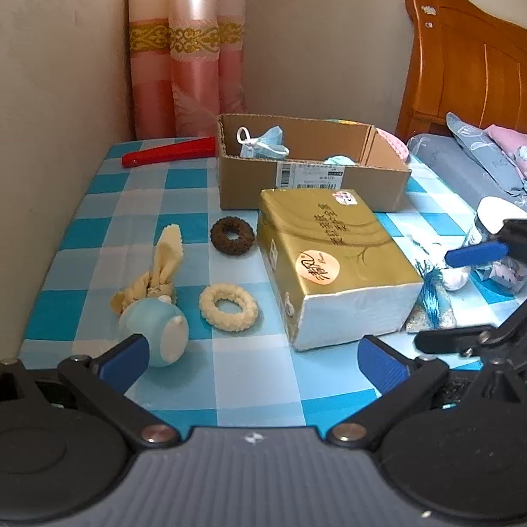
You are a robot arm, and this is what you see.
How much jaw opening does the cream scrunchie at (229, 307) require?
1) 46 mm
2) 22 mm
1

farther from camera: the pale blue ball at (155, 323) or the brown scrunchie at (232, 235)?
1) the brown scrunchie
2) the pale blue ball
1

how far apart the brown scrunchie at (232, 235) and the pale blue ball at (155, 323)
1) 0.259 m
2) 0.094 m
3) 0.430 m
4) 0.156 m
4

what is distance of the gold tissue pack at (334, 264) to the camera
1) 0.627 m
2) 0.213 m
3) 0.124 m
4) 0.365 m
2

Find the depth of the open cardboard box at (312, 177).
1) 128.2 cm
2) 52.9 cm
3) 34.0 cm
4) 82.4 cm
3

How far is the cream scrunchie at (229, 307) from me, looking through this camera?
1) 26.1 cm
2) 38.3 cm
1

